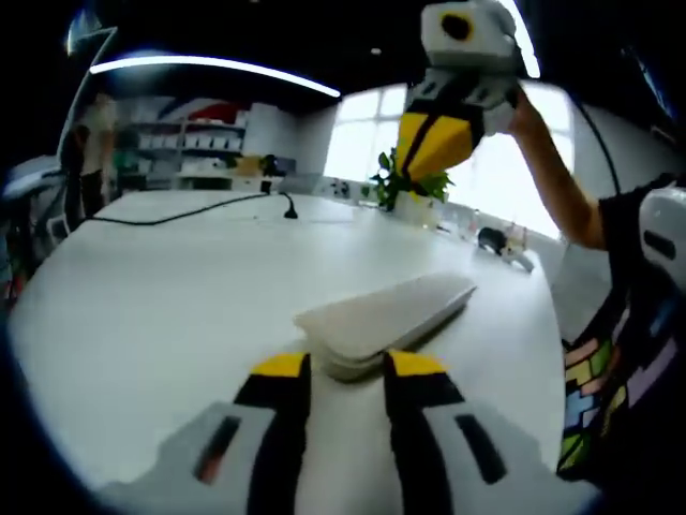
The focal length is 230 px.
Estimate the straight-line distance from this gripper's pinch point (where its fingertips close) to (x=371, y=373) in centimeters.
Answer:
3.3

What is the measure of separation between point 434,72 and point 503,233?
776 millimetres

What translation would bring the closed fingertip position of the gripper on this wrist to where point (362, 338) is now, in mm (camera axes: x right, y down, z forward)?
(11, -1, 4)

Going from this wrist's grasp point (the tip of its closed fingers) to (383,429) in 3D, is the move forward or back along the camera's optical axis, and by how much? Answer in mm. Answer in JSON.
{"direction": "back", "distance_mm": 33}

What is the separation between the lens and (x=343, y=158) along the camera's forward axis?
3.76m

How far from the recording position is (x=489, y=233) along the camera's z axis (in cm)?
70.0

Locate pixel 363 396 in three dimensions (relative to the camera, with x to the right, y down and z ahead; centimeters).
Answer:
(0.8, 8.3, 11.3)

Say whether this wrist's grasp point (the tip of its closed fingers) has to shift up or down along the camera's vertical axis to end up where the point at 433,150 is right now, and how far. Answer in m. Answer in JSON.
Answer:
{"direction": "up", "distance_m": 0.107}

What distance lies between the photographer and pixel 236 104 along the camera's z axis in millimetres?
3536

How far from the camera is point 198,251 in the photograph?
0.806 ft

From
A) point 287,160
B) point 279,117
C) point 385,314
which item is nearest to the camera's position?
point 385,314

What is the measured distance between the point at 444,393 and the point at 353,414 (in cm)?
6.1

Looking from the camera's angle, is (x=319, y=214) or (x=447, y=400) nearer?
(x=447, y=400)

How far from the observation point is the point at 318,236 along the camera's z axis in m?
0.43

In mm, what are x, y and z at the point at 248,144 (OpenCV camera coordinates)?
(-2168, -2374, 4023)

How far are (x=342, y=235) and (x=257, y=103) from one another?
5.12m

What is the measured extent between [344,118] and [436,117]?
4.34 m

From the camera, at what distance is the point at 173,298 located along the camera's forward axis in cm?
14.6

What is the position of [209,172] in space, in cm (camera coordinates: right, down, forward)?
(-180.0, -106.8, 233.2)

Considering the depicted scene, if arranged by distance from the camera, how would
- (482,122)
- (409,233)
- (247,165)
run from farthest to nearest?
(247,165) → (409,233) → (482,122)

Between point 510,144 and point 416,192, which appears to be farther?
point 510,144

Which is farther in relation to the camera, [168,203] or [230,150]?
[230,150]

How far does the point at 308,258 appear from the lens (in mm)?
311

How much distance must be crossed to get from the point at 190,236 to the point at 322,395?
1.035 feet

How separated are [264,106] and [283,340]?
212.82 inches

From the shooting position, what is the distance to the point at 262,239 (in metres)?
0.34

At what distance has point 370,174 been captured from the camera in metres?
3.36
